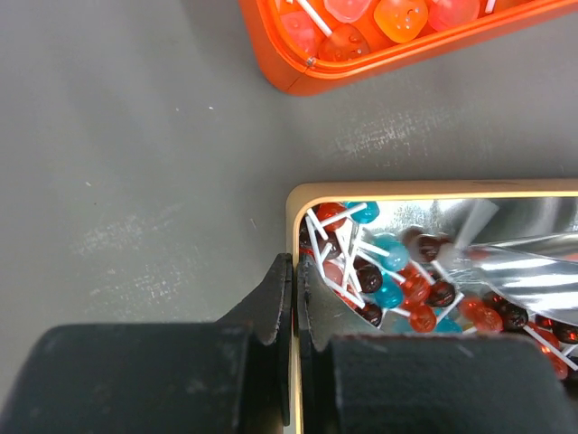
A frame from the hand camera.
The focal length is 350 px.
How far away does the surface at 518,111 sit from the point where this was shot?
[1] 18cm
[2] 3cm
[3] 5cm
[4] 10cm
1
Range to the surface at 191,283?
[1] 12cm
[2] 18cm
2
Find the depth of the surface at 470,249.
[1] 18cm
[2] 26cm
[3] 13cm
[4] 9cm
1
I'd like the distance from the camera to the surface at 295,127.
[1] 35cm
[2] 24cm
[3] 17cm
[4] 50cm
3
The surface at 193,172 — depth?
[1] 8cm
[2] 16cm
2
